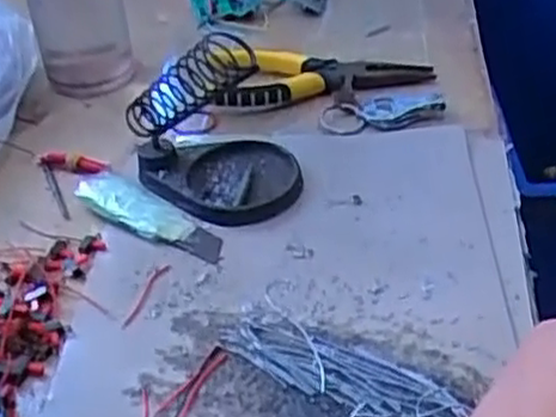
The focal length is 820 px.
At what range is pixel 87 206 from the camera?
0.470 m

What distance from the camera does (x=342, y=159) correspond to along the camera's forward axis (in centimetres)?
49.5

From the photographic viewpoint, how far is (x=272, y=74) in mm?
590

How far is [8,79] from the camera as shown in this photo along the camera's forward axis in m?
0.543

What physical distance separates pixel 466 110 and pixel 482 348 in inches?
8.30

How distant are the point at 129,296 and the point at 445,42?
0.332m

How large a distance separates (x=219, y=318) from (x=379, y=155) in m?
0.158

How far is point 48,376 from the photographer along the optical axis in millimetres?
380

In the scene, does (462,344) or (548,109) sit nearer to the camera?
(462,344)

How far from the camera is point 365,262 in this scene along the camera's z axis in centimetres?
42.0

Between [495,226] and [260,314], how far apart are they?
139 mm

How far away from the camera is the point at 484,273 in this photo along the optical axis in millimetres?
411

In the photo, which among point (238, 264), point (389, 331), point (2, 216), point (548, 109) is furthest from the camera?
point (548, 109)

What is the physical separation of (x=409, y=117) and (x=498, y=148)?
2.36 inches

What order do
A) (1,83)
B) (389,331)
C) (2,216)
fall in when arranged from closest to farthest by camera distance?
(389,331) < (2,216) < (1,83)

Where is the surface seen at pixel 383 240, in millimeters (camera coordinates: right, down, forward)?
(56, 17, 435)

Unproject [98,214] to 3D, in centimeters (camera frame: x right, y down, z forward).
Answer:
(-10.0, 0.3, 46.4)

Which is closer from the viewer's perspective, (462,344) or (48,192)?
(462,344)

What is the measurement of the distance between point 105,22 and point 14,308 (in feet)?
0.867

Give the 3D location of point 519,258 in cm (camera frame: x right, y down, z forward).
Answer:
(12.5, 2.6, 41.8)

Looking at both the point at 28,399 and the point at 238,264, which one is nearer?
the point at 28,399

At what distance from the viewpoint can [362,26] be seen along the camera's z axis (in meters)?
0.629

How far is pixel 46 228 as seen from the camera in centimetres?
46.7
